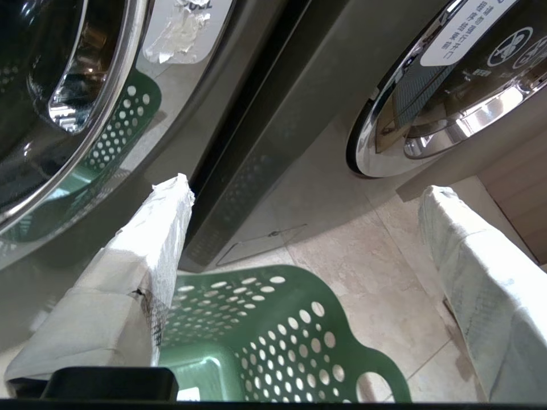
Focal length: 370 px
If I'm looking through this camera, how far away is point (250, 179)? It's about 44.3 centimetres away.
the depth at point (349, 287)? That's 88.3 centimetres.
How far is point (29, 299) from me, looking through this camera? 42.0 centimetres, roughly.
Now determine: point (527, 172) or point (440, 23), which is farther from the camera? Point (527, 172) is the more distant one.
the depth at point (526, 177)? Somewhere near 113.8 centimetres.
